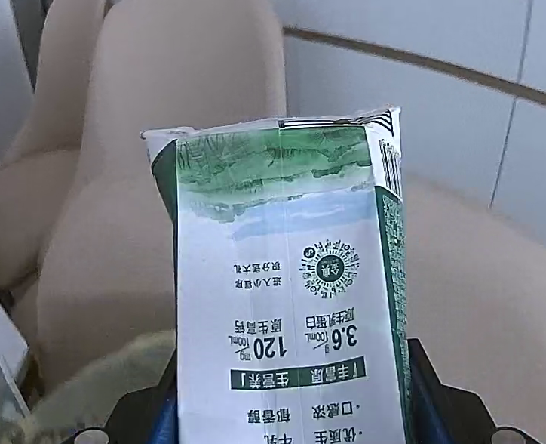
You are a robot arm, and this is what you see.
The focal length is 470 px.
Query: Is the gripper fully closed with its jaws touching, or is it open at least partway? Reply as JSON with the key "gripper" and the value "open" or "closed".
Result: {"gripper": "open"}
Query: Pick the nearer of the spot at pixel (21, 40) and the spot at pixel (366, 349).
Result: the spot at pixel (366, 349)
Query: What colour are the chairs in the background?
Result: Beige
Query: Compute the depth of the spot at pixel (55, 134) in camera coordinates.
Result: about 47.1 inches
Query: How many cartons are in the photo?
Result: There is one carton.
